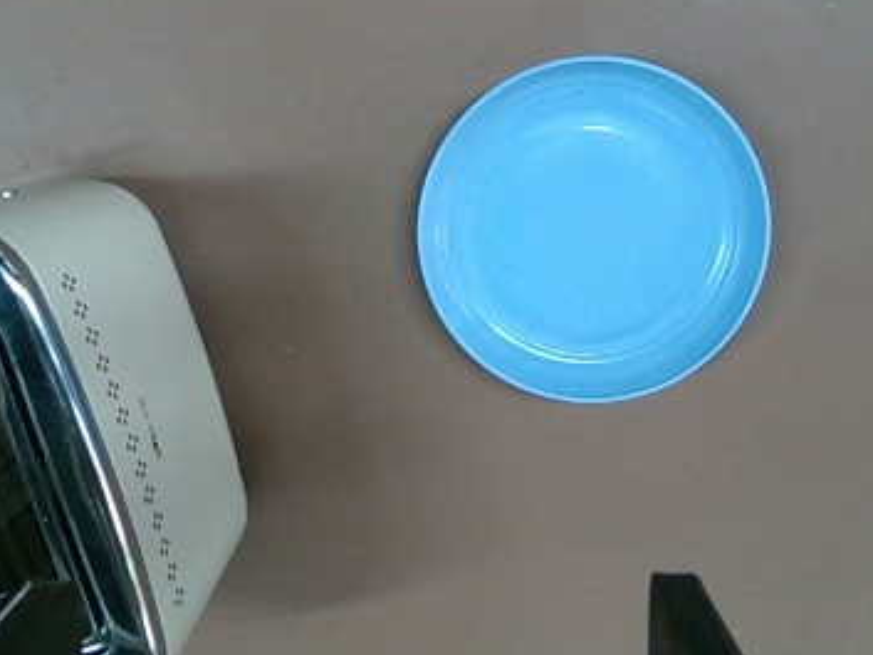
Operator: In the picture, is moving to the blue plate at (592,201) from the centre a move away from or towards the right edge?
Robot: towards
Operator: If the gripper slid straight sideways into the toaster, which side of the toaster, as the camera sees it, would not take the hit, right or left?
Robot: left
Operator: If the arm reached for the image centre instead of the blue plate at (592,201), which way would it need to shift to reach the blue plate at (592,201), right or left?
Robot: right
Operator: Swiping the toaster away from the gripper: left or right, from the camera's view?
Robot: left
